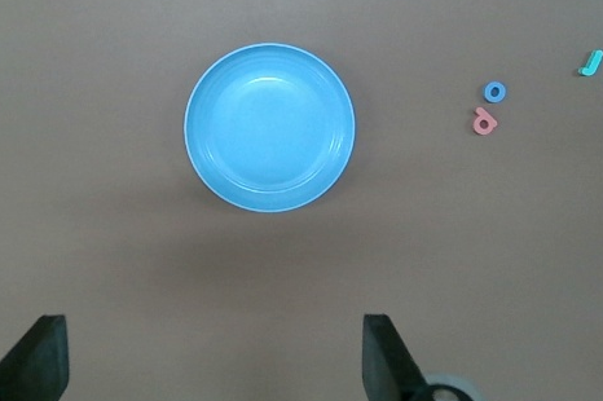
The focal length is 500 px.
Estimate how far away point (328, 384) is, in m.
0.652
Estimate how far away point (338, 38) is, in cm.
58.9
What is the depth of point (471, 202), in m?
0.616
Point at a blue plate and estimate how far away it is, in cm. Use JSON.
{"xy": [269, 128], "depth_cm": 59.9}
